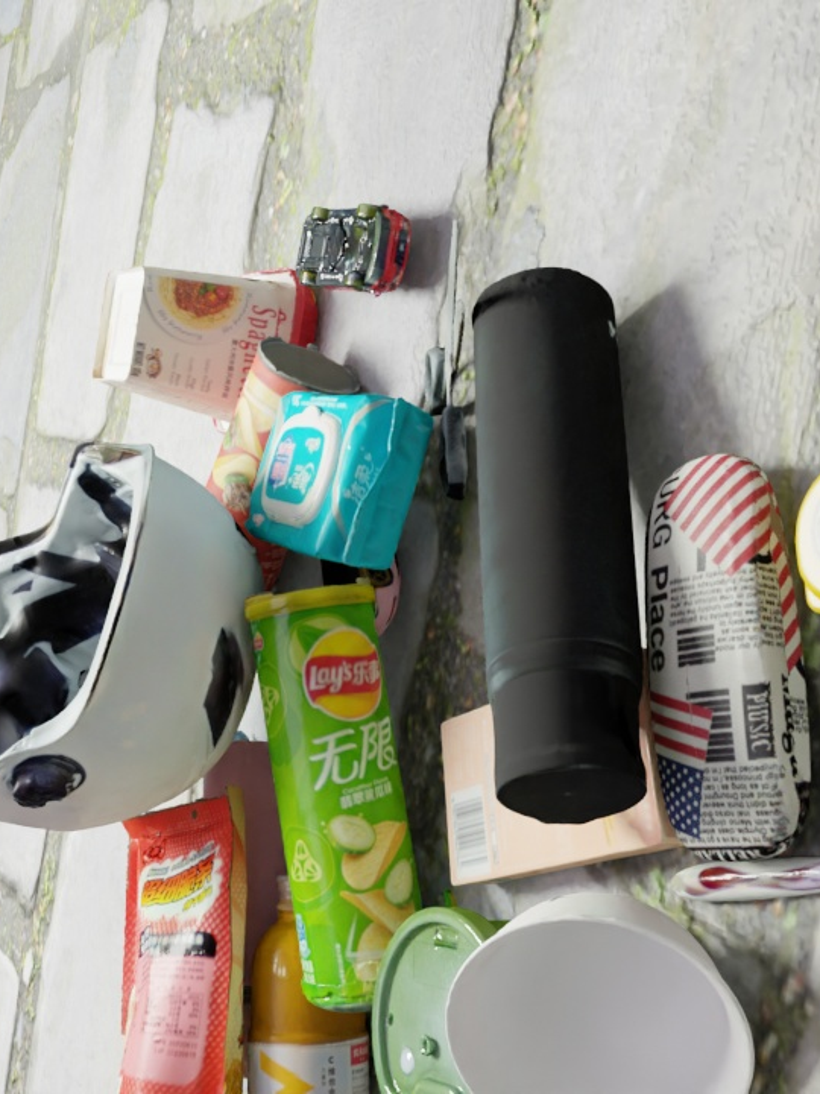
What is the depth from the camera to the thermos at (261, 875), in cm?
86.7
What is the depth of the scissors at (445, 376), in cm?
70.7
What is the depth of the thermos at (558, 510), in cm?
61.0
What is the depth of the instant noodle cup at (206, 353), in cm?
95.0
